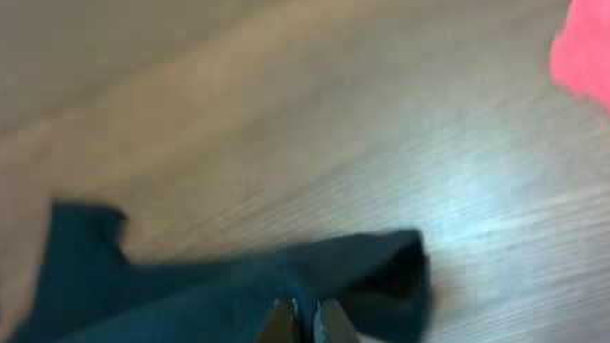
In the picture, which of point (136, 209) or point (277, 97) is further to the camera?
point (136, 209)

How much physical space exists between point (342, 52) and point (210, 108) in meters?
0.197

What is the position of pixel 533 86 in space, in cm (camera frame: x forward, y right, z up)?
(47.7, 24.3, 9.1)

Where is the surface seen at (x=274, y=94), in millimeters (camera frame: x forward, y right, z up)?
(595, -40, 101)

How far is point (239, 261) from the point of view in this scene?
1.816 ft

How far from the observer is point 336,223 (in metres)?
0.520

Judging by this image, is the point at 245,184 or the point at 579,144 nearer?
the point at 579,144

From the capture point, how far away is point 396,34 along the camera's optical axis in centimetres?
55.2

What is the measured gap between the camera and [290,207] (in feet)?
1.795

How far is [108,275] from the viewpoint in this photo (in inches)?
24.27

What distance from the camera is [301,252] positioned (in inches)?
20.33

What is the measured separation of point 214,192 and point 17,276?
0.354 m

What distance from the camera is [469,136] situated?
1.606 feet

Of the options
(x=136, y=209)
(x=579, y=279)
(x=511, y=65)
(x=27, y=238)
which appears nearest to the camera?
(x=579, y=279)

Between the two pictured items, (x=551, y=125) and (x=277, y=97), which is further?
(x=277, y=97)

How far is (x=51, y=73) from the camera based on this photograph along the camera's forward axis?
2.160ft

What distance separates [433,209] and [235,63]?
0.336 metres

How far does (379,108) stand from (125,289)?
403 millimetres

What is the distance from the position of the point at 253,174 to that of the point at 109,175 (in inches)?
9.44

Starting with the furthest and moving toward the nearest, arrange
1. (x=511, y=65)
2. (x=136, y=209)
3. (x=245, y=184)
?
(x=136, y=209) → (x=245, y=184) → (x=511, y=65)

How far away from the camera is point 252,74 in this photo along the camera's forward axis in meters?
0.618

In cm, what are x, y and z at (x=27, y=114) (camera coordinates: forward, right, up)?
(73.7, -45.6, 9.4)

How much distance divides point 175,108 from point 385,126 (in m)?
0.309
